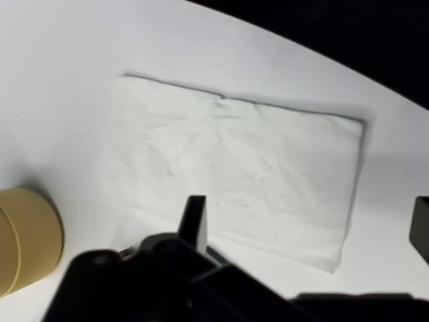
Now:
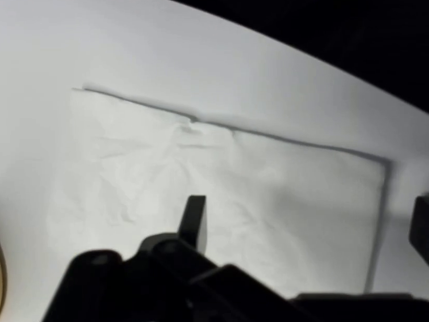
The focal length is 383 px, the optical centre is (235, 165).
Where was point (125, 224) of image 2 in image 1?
[169, 178]
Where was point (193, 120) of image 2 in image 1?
[222, 97]
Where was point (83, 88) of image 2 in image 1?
[124, 74]
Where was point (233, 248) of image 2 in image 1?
[256, 188]
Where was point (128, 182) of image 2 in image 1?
[171, 146]
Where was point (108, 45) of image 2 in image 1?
[145, 38]
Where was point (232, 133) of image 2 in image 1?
[254, 105]
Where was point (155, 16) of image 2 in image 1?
[186, 17]
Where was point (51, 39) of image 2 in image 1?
[92, 33]
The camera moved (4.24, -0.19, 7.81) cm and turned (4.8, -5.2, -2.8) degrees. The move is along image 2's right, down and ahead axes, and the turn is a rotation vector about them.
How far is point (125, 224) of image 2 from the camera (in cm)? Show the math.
Same point in image 1: (169, 178)
Lens distortion: small
Without the rotation = (169, 178) rotated by (-4.8, 5.2, 2.8) degrees = (203, 208)
Disparity in x = 203 - 125 = 78 px
Pixels from centre = 203 - 235 = -32 px
Depth = (focal length * move right - pixels from centre * move ahead) / disparity = (383 * 4.24 - (-32) * 7.81) / 78 = (1623.92 - (-249.92)) / 78 = 1873.84 / 78 = 24.0 cm
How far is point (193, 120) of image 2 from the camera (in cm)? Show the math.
Same point in image 1: (222, 97)
Lens distortion: small
Without the rotation = (222, 97) rotated by (-4.8, 5.2, 2.8) degrees = (259, 130)
Disparity in x = 259 - 193 = 66 px
Pixels from centre = 259 - 235 = 24 px
Depth = (focal length * move right - pixels from centre * move ahead) / disparity = (383 * 4.24 - 24 * 7.81) / 66 = (1623.92 - 187.44) / 66 = 1436.48 / 66 = 21.8 cm
